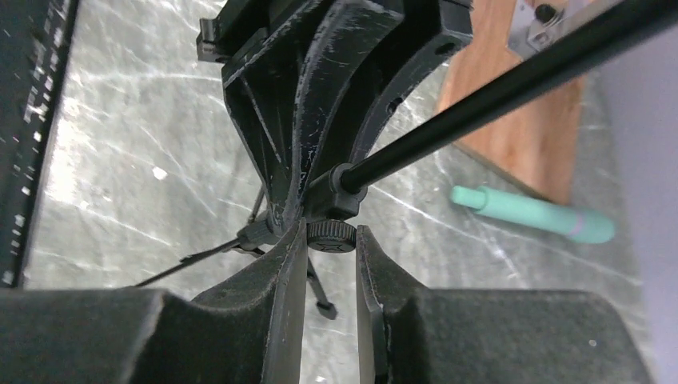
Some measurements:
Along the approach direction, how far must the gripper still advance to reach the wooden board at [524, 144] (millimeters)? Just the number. 250
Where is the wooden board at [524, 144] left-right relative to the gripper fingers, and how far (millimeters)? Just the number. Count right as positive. 234
